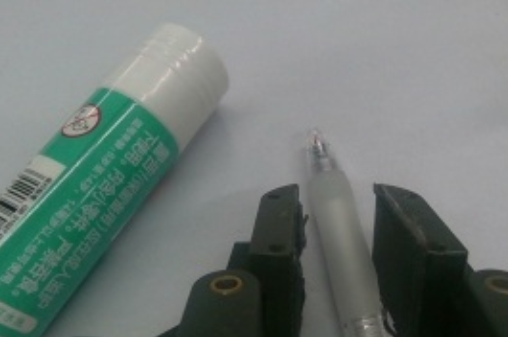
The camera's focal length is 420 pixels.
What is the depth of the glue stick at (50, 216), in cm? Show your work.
Actual size ≈ 2.5 cm
Edge pixels: (11, 181), (98, 259)
Size in the image = √((98 − 11)² + (259 − 181)²) = 117 px
Distance from the camera = focal length × actual size / size in the image = 420 × 2.5 / 117 = 9.0 cm
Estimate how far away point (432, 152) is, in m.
0.127
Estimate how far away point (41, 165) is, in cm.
9.1
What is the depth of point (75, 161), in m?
0.091
